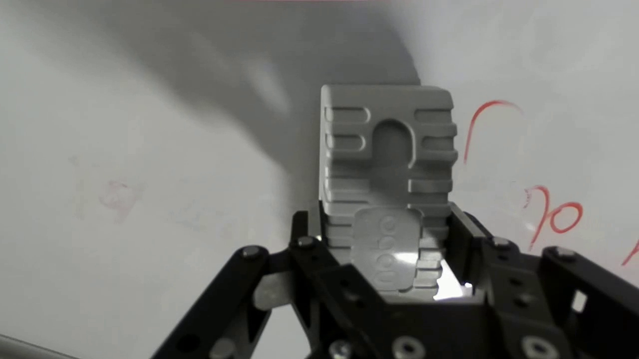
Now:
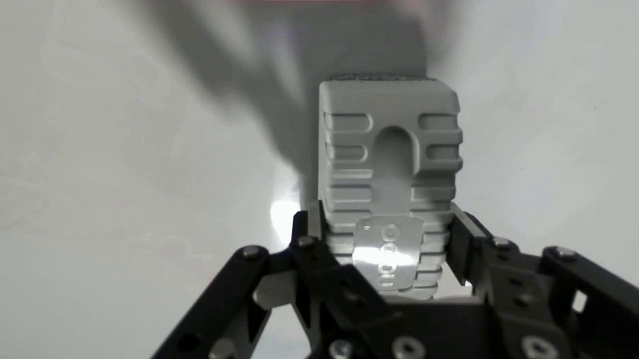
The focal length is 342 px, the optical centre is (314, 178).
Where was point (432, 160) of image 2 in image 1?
moved
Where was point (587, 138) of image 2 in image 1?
out of view
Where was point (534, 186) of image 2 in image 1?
out of view
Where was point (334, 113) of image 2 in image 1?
moved
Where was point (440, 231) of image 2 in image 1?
moved
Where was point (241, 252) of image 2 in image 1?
on the gripper
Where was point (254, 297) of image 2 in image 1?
on the gripper
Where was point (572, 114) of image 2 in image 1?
out of view
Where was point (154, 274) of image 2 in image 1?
out of view
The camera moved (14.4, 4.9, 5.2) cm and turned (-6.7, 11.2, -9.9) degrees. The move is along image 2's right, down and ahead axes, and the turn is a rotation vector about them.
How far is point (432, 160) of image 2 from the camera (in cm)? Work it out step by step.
Match in image 1: it moved, so can't triangulate
Depth by eye ≈ 13.6 cm
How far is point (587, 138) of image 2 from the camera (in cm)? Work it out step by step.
Match in image 1: out of view, so can't triangulate
Depth by eye ≈ 20.2 cm
